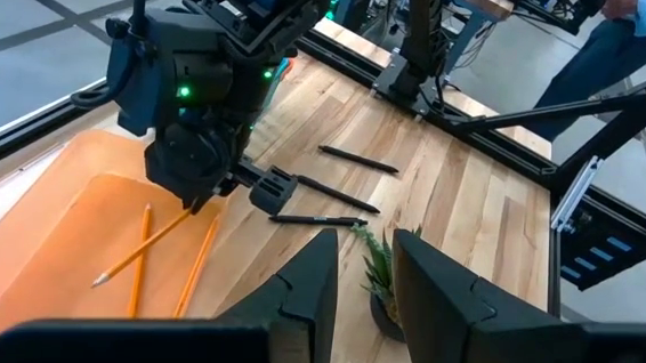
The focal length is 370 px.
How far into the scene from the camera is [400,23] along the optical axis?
8.226ft

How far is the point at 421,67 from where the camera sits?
2.288ft

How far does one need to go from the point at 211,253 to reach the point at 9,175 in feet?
0.828

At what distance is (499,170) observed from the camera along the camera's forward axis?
72.7cm

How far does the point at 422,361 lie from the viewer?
0.260ft

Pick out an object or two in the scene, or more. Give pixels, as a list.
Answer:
- person [643,22]

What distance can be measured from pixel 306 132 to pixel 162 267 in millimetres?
318

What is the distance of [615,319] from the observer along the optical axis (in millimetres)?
1782

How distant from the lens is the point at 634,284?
197.5 cm

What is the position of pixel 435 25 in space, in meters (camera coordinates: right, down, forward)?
(0.183, -0.253, 0.592)

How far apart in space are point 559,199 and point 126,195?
2.499ft

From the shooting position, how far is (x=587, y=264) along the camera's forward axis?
789 mm

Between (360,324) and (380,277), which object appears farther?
(360,324)

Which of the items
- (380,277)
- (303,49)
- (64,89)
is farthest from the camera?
(64,89)

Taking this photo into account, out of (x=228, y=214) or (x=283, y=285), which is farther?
(x=228, y=214)

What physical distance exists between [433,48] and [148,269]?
559mm

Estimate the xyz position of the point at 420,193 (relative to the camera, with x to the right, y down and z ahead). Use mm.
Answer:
(166, 20, 622)

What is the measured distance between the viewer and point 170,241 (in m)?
0.449
